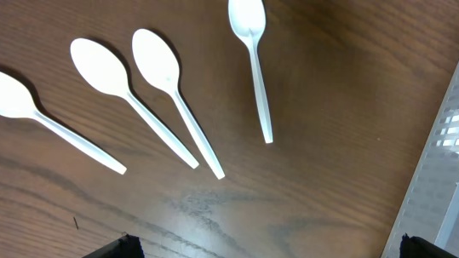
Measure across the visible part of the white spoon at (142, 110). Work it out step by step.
True size ≈ 17.2 cm
Endpoints: (73, 41), (197, 165)
Size in the image = √((197 - 73)² + (165 - 41)²) = 175 px
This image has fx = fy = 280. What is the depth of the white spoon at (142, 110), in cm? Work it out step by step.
Depth = focal length × true size / size in the image = 280 × 17.2 / 175 = 27.5 cm
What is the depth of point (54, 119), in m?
0.279
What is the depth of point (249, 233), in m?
0.298
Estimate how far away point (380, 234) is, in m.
0.311
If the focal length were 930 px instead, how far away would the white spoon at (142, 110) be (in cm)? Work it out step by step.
Depth = focal length × true size / size in the image = 930 × 17.2 / 175 = 91.4 cm
